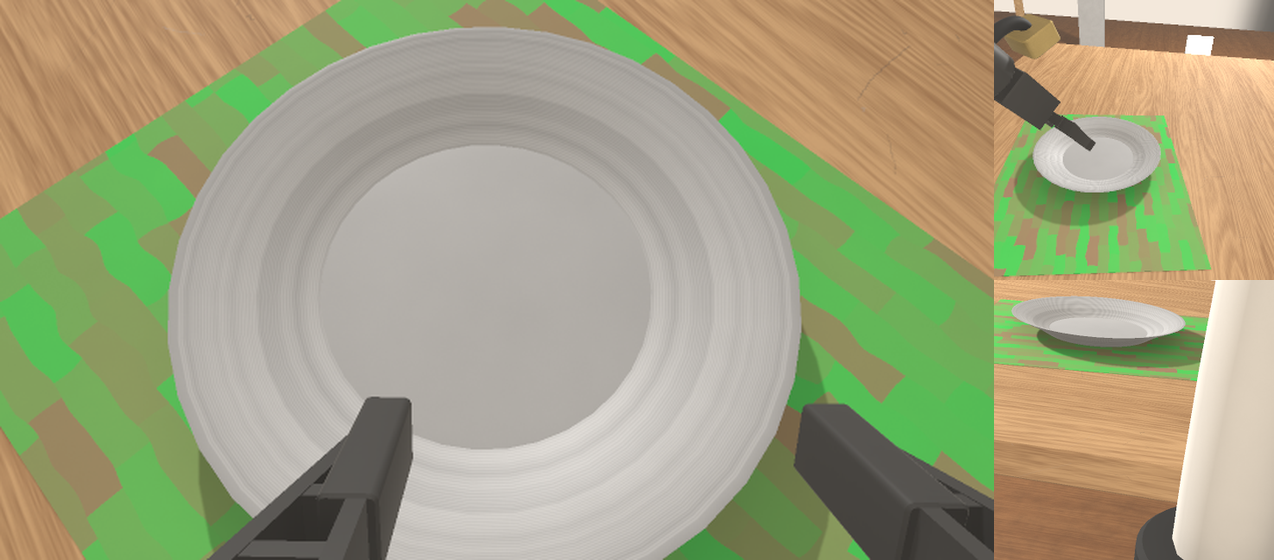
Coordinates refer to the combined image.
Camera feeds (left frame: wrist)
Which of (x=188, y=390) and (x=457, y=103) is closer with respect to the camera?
(x=188, y=390)

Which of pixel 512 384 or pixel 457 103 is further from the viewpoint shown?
pixel 457 103

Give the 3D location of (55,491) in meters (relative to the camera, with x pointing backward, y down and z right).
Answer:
(-0.204, 0.071, -0.147)

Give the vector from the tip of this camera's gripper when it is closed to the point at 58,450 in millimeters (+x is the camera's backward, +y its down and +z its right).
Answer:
(-92, 29, -171)

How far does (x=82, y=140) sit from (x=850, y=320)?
1.053 ft

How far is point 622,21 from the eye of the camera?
0.292 metres

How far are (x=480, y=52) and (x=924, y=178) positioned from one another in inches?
7.65

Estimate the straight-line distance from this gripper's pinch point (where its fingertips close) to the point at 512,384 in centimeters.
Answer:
10.0

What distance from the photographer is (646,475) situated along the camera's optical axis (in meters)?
0.194

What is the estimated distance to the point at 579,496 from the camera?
19.3cm

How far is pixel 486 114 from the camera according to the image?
0.847 ft

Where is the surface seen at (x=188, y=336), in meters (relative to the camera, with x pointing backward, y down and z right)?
(-0.204, 0.019, -0.103)

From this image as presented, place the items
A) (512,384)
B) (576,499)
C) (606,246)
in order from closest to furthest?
(576,499) → (512,384) → (606,246)

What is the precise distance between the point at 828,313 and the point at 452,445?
0.490 ft

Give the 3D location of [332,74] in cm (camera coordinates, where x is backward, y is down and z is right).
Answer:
(-24.9, -8.4, -6.7)

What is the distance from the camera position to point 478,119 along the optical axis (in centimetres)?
25.8

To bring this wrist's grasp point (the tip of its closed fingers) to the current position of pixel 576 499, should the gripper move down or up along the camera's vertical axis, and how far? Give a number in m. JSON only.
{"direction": "down", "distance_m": 0.040}

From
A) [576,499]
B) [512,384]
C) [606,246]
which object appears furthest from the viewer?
[606,246]

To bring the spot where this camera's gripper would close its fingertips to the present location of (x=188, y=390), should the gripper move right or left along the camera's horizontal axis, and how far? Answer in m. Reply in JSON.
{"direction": "left", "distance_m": 0.119}

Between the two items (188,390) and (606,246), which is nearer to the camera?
(188,390)

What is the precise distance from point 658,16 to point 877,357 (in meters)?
0.181

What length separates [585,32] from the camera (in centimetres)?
28.8

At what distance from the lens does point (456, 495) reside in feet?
0.641

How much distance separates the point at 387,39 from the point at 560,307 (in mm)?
155

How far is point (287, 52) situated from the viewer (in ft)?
0.927

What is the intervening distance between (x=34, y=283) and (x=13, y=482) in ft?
0.241

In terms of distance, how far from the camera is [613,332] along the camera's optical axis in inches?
8.81
